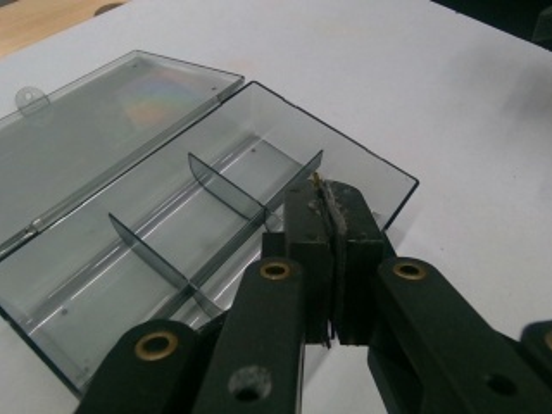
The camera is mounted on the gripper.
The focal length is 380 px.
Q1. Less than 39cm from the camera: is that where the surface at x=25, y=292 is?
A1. yes

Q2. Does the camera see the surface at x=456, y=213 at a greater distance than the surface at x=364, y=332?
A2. yes

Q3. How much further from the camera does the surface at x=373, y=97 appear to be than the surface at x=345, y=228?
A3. 23.3cm

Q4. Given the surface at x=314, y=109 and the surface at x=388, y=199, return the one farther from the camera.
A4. the surface at x=314, y=109

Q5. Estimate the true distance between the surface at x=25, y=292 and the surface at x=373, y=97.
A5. 28.1cm

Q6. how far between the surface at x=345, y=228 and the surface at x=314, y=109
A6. 23.3cm

